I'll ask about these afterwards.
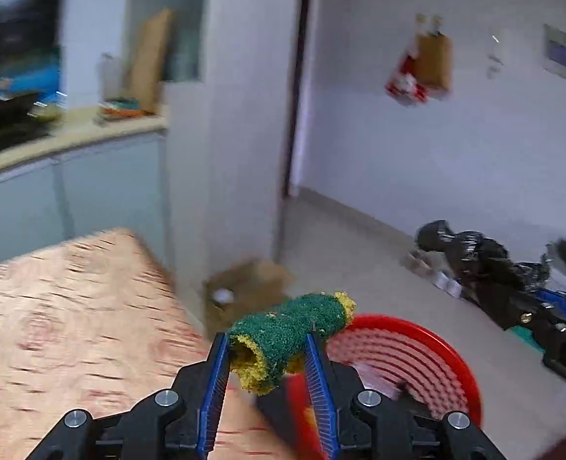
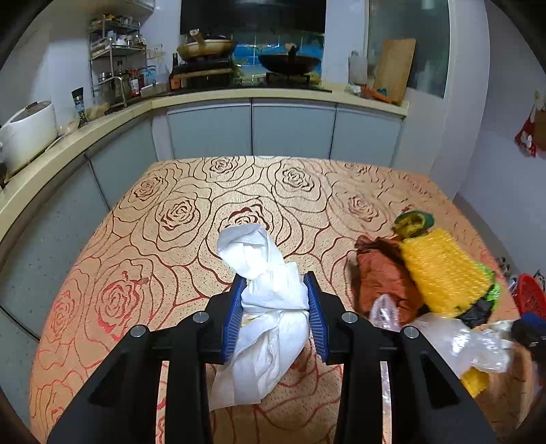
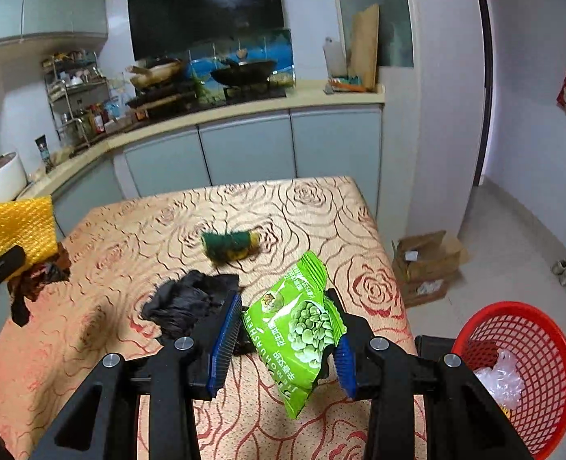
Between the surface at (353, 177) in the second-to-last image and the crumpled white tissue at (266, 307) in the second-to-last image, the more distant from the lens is the surface at (353, 177) in the second-to-last image.
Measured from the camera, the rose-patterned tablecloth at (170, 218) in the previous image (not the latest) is 10.3in away.
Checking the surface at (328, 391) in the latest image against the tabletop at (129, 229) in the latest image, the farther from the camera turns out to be the tabletop at (129, 229) in the latest image.
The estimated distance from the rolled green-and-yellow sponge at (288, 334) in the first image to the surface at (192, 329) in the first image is 7.6in.
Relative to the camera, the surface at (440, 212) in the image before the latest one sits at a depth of 11.7in.
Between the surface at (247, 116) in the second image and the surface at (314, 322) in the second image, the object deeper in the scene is the surface at (247, 116) in the second image.
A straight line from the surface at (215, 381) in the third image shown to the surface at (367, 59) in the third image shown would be 43.8in long.
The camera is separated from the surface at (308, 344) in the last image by 3.5in.
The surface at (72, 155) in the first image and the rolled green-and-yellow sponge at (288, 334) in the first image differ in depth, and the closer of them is the rolled green-and-yellow sponge at (288, 334) in the first image.
